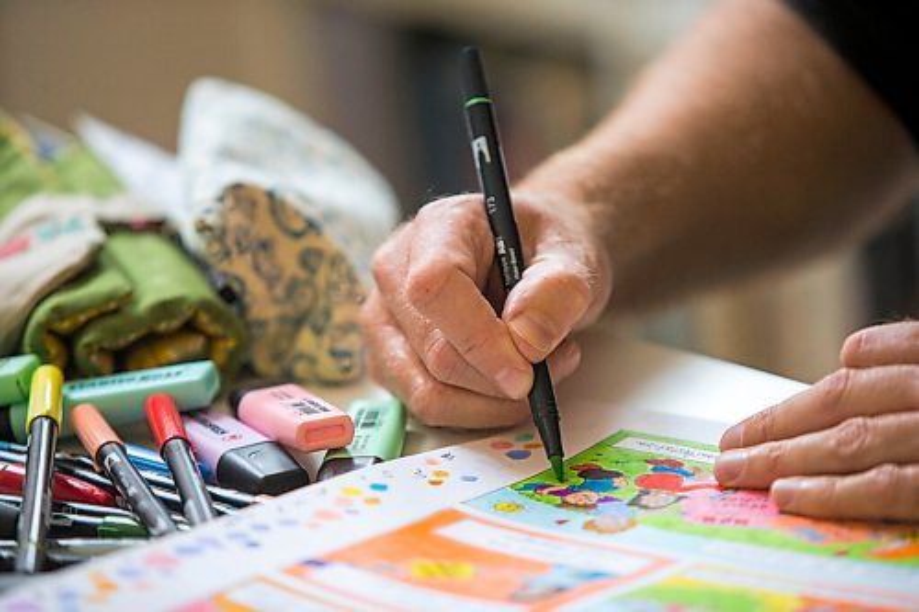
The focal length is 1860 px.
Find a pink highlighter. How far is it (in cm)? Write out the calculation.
Location: (294, 418)
Edges: (230, 397), (353, 436)
Size in the image = √((353 - 230)² + (436 - 397)²) = 129 px
Physical size ≈ 5.7 cm
Depth = focal length × physical size / size in the image = 1860 × 5.7 / 129 = 82.2 cm
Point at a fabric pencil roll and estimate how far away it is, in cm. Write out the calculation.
Location: (135, 313)
Edges: (28, 320), (230, 309)
Size in the image = √((230 - 28)² + (320 - 309)²) = 202 px
Physical size ≈ 9.9 cm
Depth = focal length × physical size / size in the image = 1860 × 9.9 / 202 = 91.2 cm
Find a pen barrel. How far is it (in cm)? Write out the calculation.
Location: (495, 188)
Edges: (476, 98), (513, 285)
Size in the image = √((513 - 476)² + (285 - 98)²) = 191 px
Physical size ≈ 8.7 cm
Depth = focal length × physical size / size in the image = 1860 × 8.7 / 191 = 84.7 cm
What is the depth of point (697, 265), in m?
1.13
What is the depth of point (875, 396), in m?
0.75
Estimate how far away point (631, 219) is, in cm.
102.5
